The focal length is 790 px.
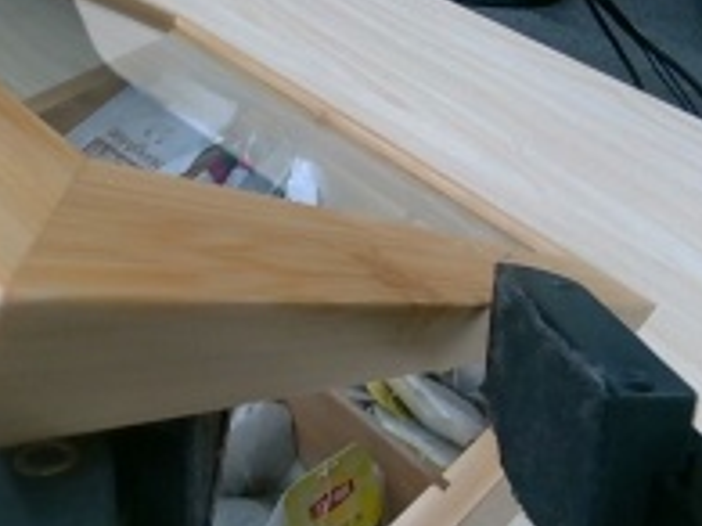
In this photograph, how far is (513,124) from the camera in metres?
0.44

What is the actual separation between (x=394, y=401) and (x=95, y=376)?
19.6cm

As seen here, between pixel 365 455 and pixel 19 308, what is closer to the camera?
pixel 19 308

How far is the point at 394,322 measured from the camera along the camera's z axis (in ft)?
0.31

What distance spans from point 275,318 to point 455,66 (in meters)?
0.43

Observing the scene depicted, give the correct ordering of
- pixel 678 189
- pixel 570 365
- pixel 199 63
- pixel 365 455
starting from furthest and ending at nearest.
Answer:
pixel 678 189 > pixel 199 63 > pixel 365 455 > pixel 570 365

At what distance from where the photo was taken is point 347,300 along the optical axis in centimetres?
8.3

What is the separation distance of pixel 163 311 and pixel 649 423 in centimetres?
4.4

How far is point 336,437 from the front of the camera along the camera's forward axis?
232 millimetres

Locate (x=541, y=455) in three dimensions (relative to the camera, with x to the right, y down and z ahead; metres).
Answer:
(0.020, 0.021, 0.085)

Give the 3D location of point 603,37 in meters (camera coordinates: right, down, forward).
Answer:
(0.539, -0.485, 1.735)

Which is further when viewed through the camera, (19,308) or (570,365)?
(570,365)

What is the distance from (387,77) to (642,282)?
189 millimetres

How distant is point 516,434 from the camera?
0.09 meters

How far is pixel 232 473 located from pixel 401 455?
0.188ft

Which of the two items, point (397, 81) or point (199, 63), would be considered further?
point (397, 81)

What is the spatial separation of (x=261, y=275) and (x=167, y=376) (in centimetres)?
1.5

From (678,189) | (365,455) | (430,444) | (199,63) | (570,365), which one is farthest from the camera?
(678,189)

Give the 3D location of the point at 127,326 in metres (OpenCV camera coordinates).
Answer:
(-0.018, 0.005, 0.061)

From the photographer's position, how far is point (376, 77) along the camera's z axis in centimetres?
46.3

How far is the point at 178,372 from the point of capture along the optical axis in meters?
0.07

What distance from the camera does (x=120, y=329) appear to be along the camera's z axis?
0.06 m

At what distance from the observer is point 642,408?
0.07 m
